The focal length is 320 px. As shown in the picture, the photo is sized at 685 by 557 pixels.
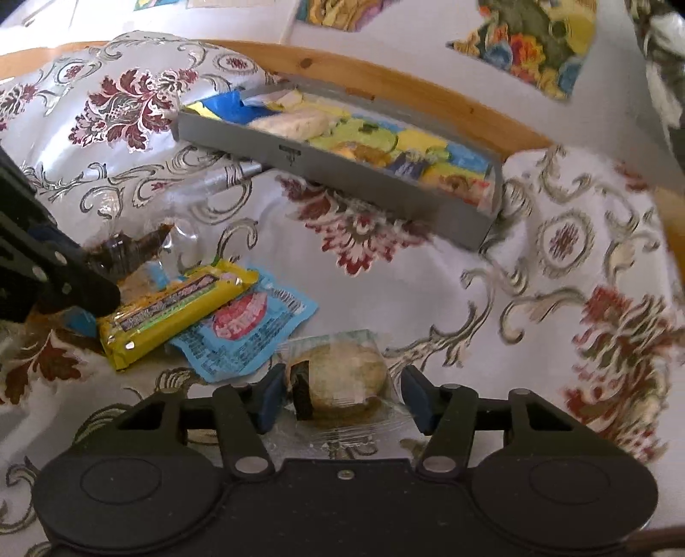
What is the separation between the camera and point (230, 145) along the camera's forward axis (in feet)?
0.928

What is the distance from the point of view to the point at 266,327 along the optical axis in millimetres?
190

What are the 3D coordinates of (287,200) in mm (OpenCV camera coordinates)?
(-49, -80, 257)

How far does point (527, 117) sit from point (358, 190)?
411 millimetres

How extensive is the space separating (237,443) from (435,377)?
144 mm

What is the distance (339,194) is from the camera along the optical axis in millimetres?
262

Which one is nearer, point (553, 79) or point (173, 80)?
point (173, 80)

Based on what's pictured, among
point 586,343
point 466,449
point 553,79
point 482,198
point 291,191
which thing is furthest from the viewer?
point 553,79

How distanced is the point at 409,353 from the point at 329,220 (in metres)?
0.117

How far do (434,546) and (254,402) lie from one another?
0.067m

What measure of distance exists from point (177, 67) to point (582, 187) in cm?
52.7

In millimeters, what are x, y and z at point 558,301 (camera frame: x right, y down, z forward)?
(149, 4, 191)

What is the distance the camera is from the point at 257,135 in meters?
0.260

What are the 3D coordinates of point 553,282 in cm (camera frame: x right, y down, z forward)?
(15.8, -1.0, 20.7)

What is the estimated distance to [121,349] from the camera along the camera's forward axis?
0.444ft

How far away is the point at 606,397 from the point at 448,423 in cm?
12.1

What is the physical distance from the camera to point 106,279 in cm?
11.3

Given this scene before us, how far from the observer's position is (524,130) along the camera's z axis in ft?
1.264

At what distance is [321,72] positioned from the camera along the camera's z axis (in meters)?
0.430

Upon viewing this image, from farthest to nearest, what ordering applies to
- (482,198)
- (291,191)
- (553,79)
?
(553,79) > (482,198) > (291,191)

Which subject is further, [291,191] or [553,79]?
[553,79]

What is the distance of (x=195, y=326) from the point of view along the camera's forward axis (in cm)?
16.8

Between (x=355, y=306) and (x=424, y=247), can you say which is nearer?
(x=355, y=306)
